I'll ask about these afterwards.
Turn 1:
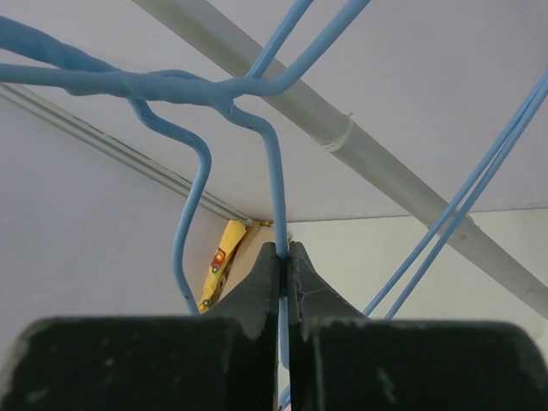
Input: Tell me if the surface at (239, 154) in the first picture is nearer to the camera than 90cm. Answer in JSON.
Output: {"estimate": true}
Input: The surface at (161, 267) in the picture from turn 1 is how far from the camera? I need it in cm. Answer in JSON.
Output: {"estimate_cm": 88.5}
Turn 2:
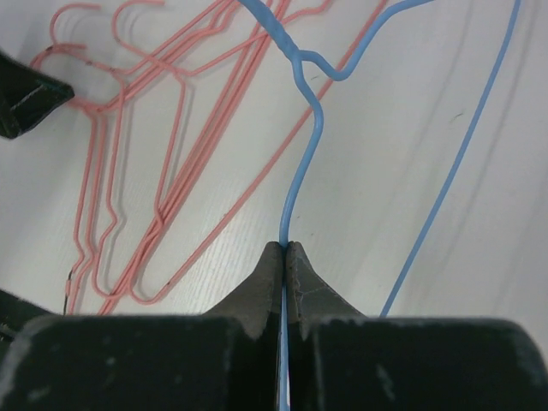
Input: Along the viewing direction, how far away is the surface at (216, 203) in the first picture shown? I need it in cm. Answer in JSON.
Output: {"estimate_cm": 94.7}
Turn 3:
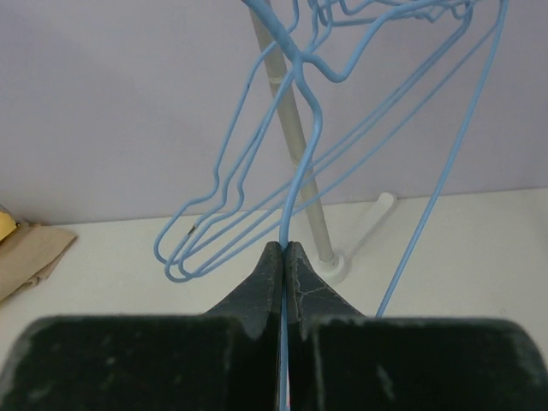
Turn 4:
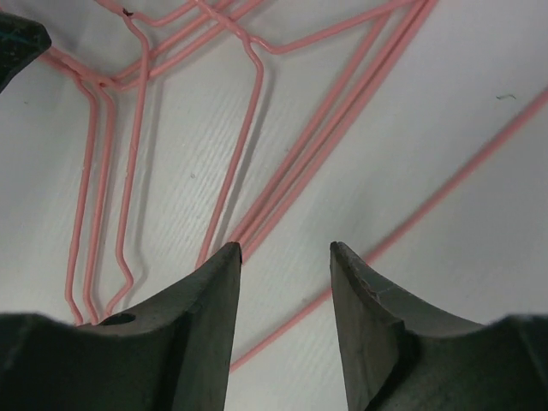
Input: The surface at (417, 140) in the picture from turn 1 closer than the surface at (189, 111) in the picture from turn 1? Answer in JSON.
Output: {"estimate": true}
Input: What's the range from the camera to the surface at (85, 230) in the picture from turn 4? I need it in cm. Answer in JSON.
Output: {"estimate_cm": 24.4}
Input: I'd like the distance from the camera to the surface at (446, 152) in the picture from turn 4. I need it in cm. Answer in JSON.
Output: {"estimate_cm": 20.0}
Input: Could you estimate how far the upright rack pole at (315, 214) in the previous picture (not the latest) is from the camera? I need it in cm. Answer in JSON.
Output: {"estimate_cm": 51.4}
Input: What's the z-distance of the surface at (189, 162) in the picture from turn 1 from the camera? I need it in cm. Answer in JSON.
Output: {"estimate_cm": 78.9}
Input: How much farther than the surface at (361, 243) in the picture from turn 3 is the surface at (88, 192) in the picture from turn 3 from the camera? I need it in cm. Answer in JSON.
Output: {"estimate_cm": 12.8}
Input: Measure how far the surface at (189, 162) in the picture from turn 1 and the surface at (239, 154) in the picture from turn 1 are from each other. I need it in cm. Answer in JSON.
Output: {"estimate_cm": 17.5}
